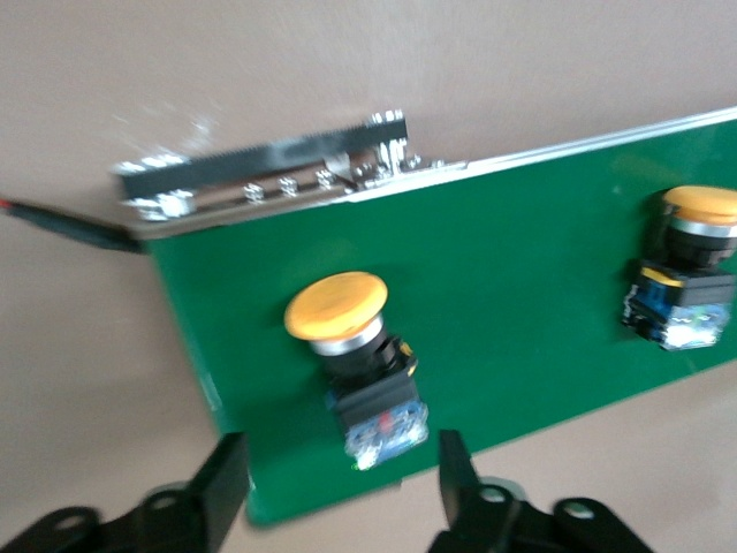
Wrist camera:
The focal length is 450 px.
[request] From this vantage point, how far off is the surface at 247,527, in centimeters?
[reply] Maybe 30.6 cm.
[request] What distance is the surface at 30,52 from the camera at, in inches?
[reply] Roughly 7.5 in from the viewpoint.
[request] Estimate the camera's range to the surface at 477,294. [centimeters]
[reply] Roughly 21.1 cm.
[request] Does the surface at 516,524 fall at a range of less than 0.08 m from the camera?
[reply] No.
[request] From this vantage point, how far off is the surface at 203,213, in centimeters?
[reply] Around 17.1 cm.
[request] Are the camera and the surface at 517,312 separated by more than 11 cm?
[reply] Yes.
